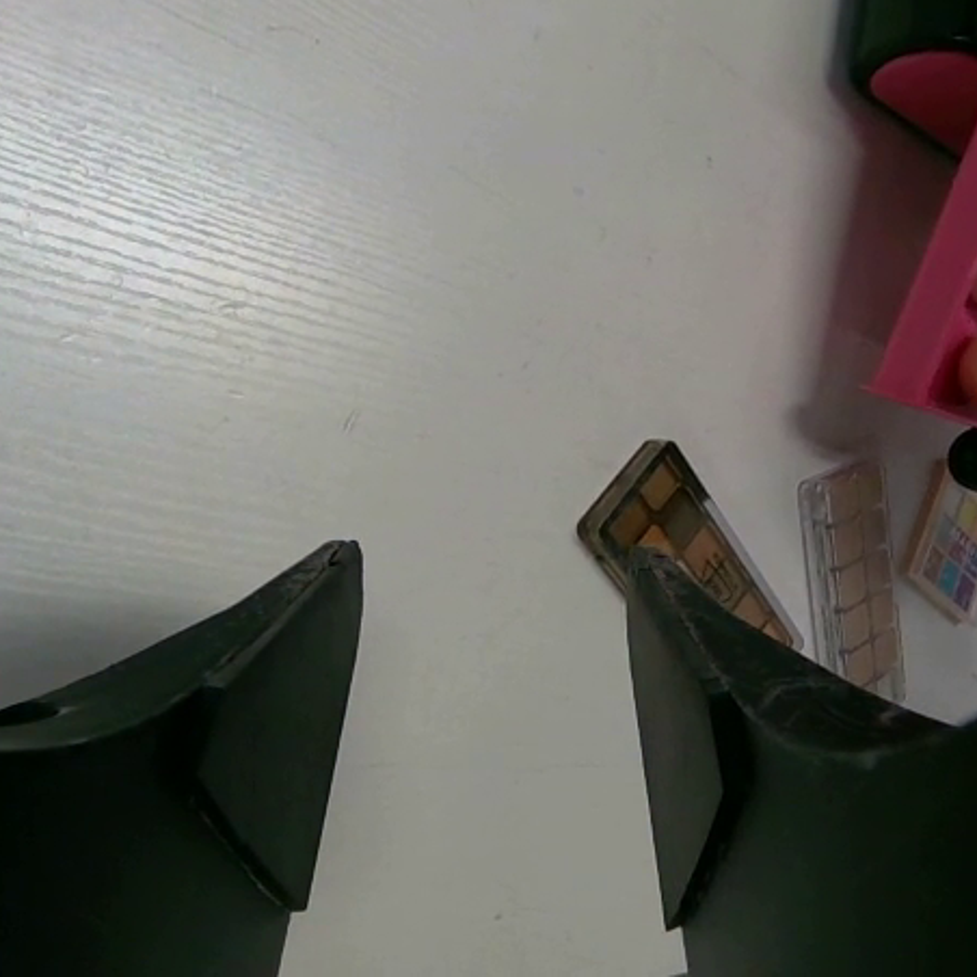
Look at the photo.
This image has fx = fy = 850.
How far must the arm move sideways so the gripper is aligned with the drawer at <962, 241>? A rough figure will do. Say it as you would aloud.
seven inches to the right
What is the forward (approach-axis) distance from the jaw tips to the drawer at <962, 241>? A rough figure will do. Say it as you would aloud.
eight inches
